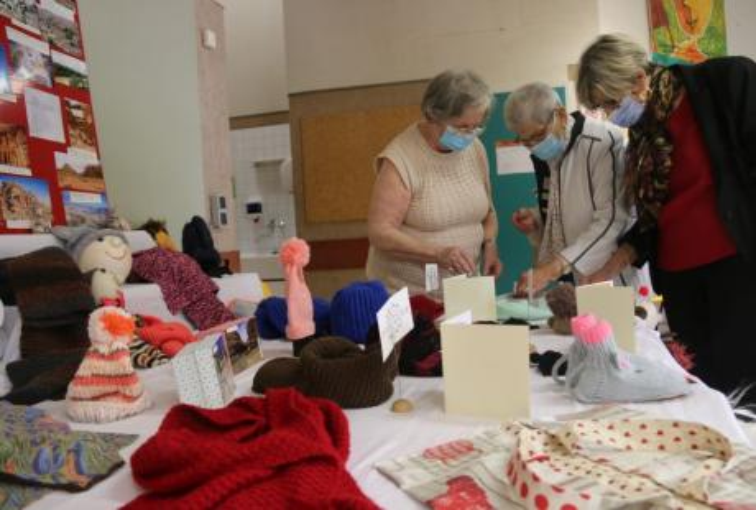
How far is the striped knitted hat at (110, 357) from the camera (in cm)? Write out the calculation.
Edges: (106, 305), (106, 422)
Actual span ≈ 19.7 cm
Apparent span = 422 - 305 = 117 px
Focal length ≈ 590 px
Depth = focal length × actual span / apparent span = 590 × 19.7 / 117 = 99.3 cm
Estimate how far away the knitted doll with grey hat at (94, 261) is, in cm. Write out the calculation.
Edges: (75, 226), (122, 302)
Actual span ≈ 27.3 cm
Apparent span = √((122 - 75)² + (302 - 226)²) = 89 px
Depth = focal length × actual span / apparent span = 590 × 27.3 / 89 = 181.0 cm
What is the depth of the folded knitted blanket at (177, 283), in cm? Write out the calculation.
Edges: (143, 250), (221, 324)
Actual span ≈ 35.6 cm
Apparent span = √((221 - 143)² + (324 - 250)²) = 108 px
Depth = focal length × actual span / apparent span = 590 × 35.6 / 108 = 194.5 cm
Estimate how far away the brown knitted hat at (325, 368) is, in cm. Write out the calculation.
Edges: (257, 370), (398, 373)
Actual span ≈ 23.0 cm
Apparent span = √((398 - 257)² + (373 - 370)²) = 141 px
Depth = focal length × actual span / apparent span = 590 × 23.0 / 141 = 96.2 cm
